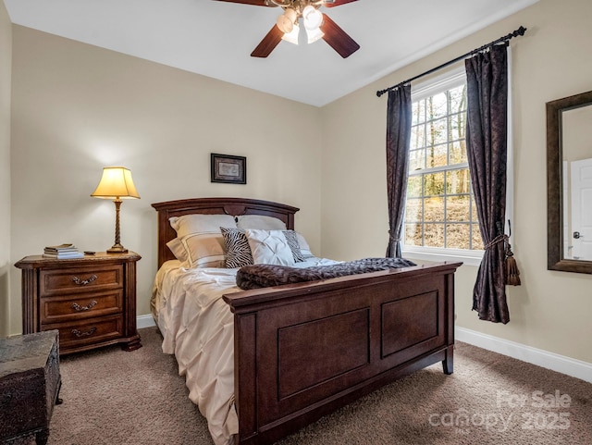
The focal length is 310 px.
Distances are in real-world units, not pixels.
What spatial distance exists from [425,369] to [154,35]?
3468 millimetres

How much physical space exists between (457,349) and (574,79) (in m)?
2.17

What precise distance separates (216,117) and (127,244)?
1.66m

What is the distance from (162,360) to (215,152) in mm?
2183

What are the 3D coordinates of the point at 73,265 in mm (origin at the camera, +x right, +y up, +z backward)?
(-1652, -323, -2303)

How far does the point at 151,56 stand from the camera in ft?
9.99

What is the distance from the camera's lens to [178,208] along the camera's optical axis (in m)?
3.19

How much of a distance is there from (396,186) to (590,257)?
1.57 meters

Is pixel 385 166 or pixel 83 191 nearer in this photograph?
pixel 83 191

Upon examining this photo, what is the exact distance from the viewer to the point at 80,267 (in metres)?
2.34

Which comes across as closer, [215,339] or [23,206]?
[215,339]

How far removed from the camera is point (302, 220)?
4.20 m

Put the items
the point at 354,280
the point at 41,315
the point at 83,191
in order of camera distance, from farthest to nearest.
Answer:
the point at 83,191
the point at 41,315
the point at 354,280

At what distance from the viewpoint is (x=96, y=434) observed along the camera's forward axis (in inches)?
60.4

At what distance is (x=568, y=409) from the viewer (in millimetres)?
1744

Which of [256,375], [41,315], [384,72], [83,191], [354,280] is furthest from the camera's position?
[384,72]

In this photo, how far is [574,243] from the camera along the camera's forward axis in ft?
6.98

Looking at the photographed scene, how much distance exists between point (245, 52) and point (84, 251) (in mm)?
2369

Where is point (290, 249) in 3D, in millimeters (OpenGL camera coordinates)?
(-48, -254, -2939)

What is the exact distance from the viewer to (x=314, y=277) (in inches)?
62.4

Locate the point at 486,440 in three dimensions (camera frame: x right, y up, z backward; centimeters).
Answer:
(92, -105, -150)

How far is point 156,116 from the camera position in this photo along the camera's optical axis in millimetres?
3156
